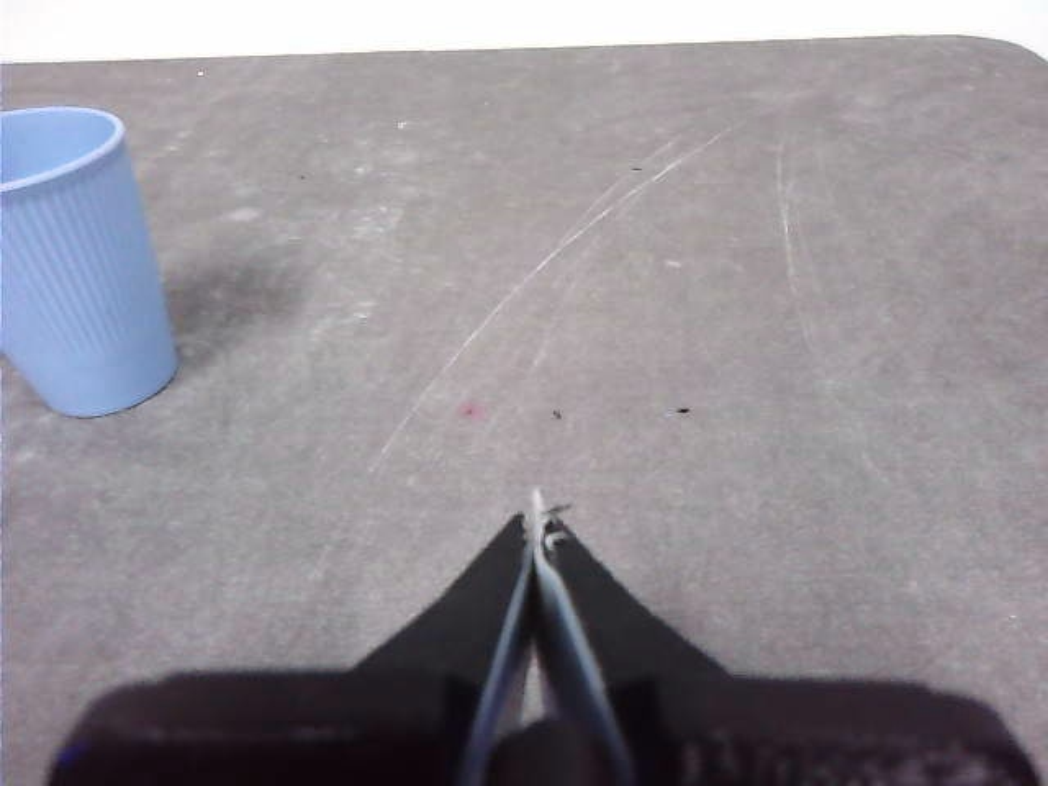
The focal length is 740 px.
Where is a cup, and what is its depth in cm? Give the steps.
Pixel: (85, 326)
Edges: (37, 108), (101, 412)
Size in pixels = sqrt((101 - 37)^2 + (412 - 108)^2) = 311 px
Actual size: about 11.8 cm
Distance from the camera = focal length * actual size / size in pixels = 740 * 11.8 / 311 = 28.1 cm
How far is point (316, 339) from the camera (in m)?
0.35
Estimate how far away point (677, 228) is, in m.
0.42
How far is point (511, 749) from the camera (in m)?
0.09
